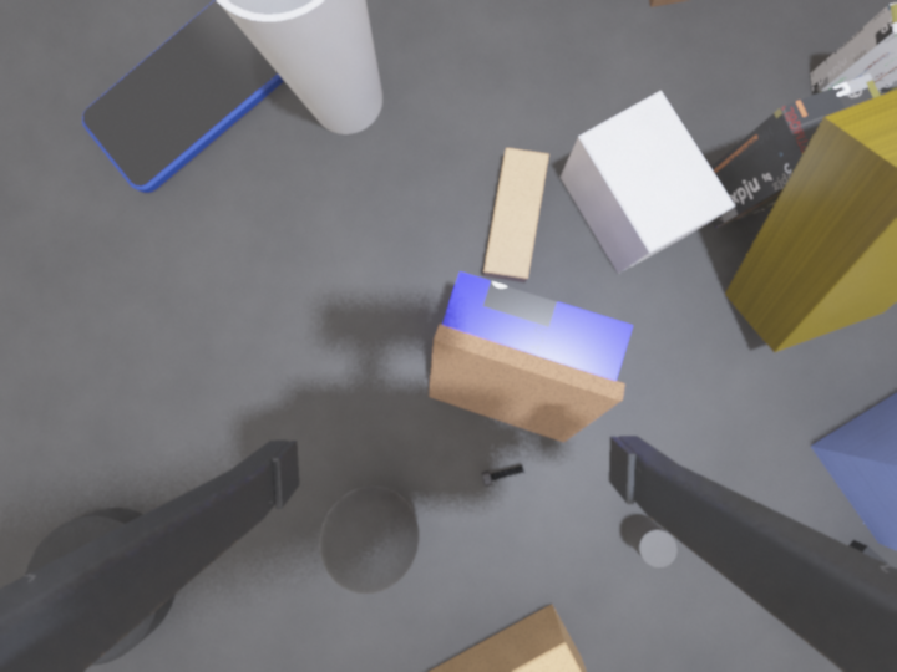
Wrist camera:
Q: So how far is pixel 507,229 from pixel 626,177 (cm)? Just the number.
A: 7
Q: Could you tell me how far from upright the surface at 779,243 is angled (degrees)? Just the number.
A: 0
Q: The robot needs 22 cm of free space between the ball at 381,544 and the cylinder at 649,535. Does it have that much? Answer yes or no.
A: No.
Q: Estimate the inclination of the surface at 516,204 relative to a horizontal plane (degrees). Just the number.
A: 0
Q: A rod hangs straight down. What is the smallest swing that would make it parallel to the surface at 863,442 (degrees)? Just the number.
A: 0
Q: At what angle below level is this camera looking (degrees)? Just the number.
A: 84
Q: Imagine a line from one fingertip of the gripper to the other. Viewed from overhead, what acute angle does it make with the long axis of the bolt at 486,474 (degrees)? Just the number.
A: 15
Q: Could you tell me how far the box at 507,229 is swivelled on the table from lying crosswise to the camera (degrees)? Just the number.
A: 80
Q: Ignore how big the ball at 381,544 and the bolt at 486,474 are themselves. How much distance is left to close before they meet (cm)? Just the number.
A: 5
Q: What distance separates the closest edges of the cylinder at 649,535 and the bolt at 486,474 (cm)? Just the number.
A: 7
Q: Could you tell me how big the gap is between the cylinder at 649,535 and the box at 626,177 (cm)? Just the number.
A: 15
